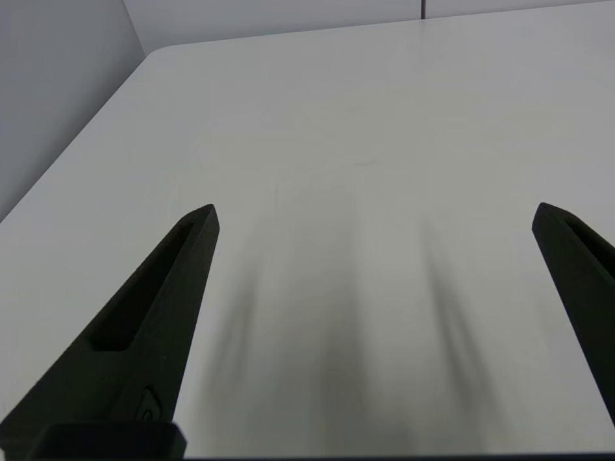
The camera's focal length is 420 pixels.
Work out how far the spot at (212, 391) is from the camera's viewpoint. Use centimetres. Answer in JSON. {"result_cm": 20.0}
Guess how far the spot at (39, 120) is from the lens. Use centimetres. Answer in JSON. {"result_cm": 39.3}
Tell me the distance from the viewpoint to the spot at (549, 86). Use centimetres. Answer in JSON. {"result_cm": 37.4}
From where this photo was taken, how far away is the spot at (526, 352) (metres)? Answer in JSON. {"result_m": 0.185}
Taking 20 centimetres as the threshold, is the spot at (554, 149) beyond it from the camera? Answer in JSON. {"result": true}
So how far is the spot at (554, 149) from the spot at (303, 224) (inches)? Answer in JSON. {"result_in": 7.8}
